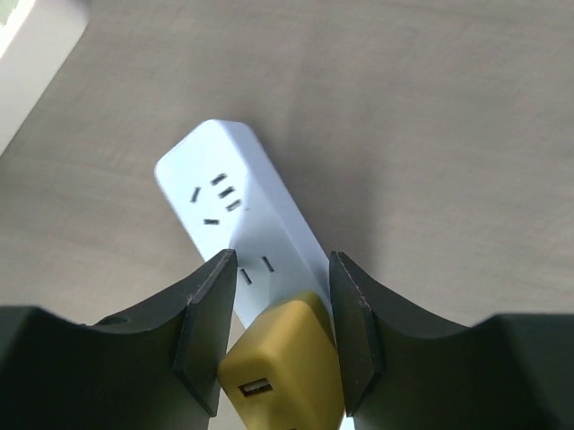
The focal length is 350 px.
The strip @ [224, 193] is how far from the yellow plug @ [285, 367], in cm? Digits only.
7.3
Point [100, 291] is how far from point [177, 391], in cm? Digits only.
14.9
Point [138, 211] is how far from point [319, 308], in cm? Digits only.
11.6
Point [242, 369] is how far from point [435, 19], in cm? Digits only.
16.4
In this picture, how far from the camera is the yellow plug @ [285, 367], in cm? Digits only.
9.3
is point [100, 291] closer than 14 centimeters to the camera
No.
